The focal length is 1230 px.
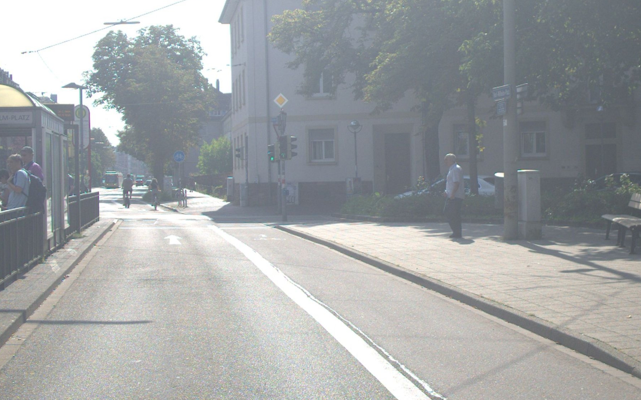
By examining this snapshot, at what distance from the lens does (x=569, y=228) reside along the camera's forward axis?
26.3m

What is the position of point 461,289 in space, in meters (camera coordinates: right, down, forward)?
(1.77, 1.12, 15.53)

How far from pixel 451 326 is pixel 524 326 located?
756mm

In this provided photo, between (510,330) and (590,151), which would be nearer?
(510,330)

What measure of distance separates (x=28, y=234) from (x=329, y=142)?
40.5 metres

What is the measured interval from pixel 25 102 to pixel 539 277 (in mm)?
9290

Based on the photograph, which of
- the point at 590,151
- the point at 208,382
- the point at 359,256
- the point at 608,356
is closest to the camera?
the point at 208,382

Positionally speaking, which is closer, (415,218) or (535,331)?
(535,331)

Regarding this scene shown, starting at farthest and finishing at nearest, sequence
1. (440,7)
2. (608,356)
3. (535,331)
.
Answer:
(440,7) → (535,331) → (608,356)

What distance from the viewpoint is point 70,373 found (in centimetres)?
954

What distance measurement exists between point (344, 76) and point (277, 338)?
3985 cm

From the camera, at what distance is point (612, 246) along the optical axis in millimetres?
20602

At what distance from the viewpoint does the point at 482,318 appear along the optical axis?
521 inches

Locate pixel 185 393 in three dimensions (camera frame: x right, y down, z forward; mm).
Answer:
(-952, 1361, 8716)

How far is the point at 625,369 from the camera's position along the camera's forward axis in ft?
32.1

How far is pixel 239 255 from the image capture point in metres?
23.0

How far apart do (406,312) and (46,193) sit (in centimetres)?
703

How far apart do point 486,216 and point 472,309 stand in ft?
55.6

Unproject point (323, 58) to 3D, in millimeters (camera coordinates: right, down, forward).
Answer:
(136, -5650, 49426)

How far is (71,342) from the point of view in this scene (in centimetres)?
1115

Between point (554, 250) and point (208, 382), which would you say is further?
point (554, 250)

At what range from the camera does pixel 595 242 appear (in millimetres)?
21838

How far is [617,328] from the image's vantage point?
1150 cm
